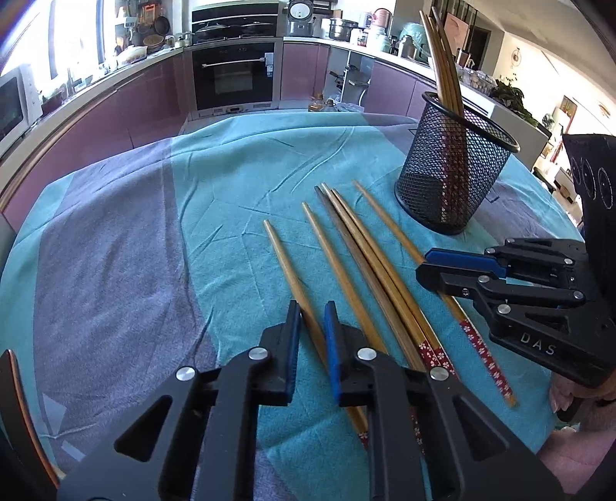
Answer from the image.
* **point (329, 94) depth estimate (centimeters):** 173.1
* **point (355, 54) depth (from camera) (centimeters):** 121.0
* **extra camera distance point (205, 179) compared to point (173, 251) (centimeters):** 4.5
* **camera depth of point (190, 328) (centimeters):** 11.5
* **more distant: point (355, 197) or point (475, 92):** point (475, 92)
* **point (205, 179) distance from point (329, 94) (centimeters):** 202.5
